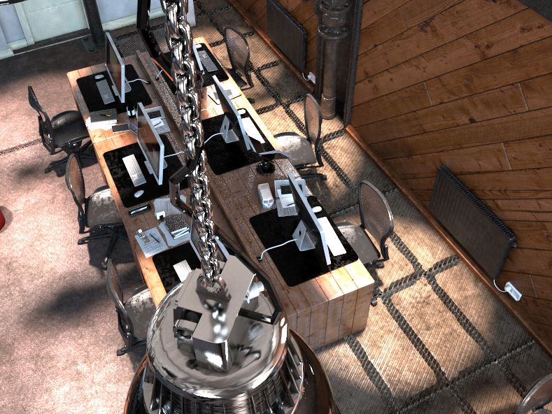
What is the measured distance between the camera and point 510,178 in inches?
209

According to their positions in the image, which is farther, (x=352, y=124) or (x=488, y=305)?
(x=352, y=124)

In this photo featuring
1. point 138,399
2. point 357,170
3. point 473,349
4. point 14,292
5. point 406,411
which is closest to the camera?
point 138,399

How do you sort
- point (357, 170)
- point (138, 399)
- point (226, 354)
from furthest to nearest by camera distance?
point (357, 170) → point (138, 399) → point (226, 354)

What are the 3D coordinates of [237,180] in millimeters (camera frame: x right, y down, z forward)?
(-376, -257, 6038)

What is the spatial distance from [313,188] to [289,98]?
5.32 feet

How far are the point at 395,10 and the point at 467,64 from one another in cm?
103

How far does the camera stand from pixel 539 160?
491 cm

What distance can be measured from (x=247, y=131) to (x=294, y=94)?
1862mm

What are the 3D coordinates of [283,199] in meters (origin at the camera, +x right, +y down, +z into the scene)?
(0.07, -0.07, 5.85)

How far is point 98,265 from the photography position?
627 centimetres

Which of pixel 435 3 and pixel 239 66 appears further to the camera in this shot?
pixel 239 66

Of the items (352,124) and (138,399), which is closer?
(138,399)

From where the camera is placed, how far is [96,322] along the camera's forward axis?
5832mm

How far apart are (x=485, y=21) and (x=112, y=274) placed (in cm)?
360

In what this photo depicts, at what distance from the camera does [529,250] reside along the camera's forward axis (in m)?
5.41

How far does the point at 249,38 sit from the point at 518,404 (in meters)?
6.02

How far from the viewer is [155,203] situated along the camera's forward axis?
5.84m

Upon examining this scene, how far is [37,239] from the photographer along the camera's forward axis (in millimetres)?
6490

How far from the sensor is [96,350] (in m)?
5.64

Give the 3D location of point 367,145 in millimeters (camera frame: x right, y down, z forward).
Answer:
(1074, -729, 7316)

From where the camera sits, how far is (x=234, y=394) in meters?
0.82

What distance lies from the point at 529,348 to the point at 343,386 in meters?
1.72
